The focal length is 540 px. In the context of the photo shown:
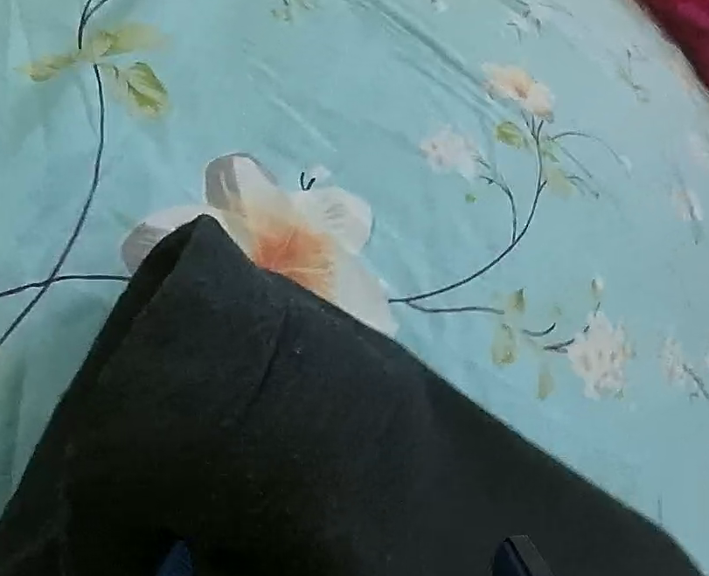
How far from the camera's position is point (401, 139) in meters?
0.272

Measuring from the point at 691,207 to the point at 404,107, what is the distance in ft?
1.190

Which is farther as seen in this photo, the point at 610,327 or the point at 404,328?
the point at 610,327

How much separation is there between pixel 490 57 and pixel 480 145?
3.94 inches

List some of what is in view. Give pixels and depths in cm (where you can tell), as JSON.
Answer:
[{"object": "light blue flowered bed sheet", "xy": [92, 78], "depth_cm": 19.6}, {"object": "black pants", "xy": [319, 497]}]

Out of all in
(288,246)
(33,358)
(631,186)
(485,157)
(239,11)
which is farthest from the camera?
(631,186)

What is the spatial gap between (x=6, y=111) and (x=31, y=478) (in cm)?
14.1

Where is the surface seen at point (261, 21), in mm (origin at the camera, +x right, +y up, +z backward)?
(-46, 143, -256)

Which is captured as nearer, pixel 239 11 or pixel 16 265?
pixel 16 265

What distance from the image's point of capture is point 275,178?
0.730ft

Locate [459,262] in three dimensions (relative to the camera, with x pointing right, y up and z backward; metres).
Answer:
(0.051, 0.013, -0.260)

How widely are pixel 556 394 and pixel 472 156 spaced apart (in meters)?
0.139

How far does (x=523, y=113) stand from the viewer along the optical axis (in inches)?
13.74

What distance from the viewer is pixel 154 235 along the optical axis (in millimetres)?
186

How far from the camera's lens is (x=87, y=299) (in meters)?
0.166

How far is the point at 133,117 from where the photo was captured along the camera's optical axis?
7.83 inches

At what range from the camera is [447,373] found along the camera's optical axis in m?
0.229

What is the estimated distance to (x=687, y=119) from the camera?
1.896 feet
